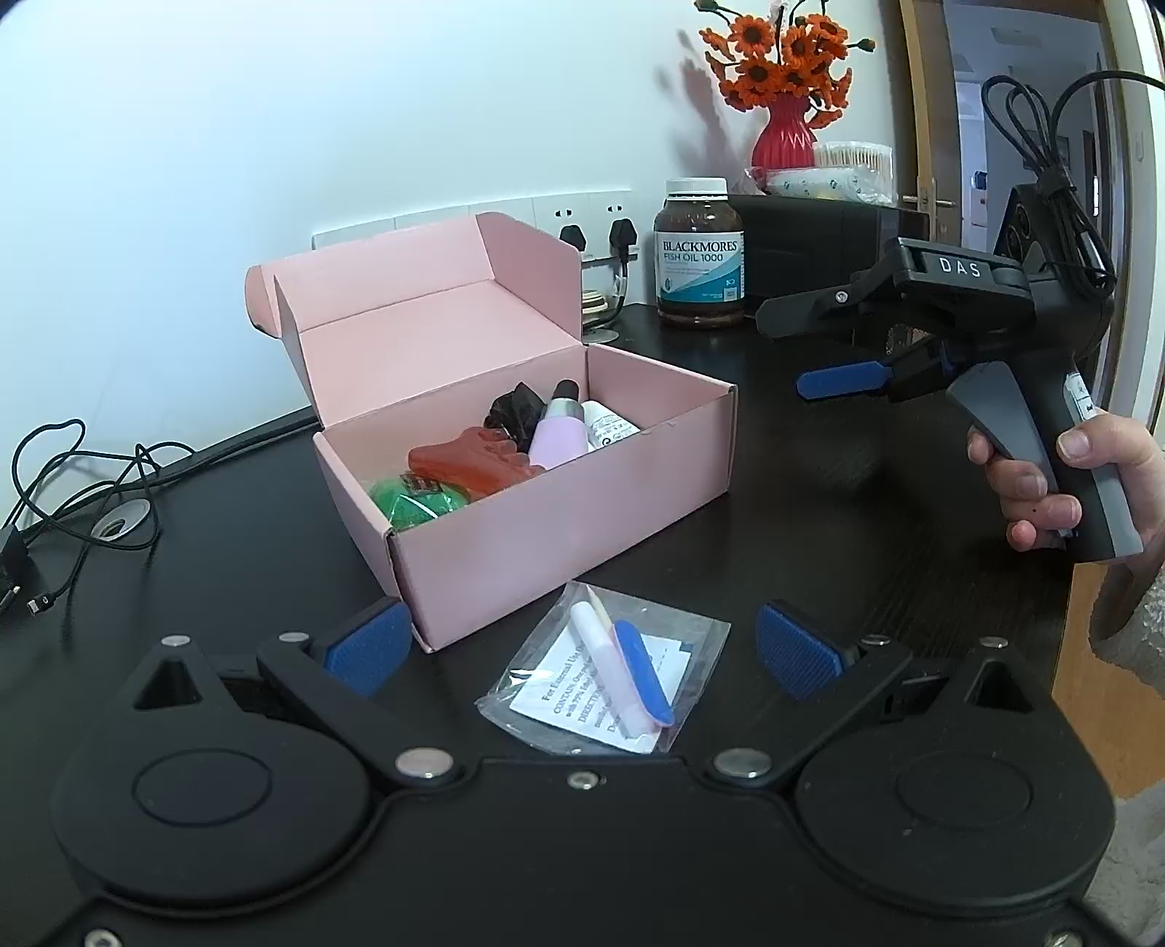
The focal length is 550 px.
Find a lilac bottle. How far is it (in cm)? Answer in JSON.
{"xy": [560, 435], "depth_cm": 28.6}
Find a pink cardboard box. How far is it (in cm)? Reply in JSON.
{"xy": [402, 330], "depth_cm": 32.8}
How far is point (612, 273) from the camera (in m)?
0.680
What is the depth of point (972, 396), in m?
0.210
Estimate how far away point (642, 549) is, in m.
0.244
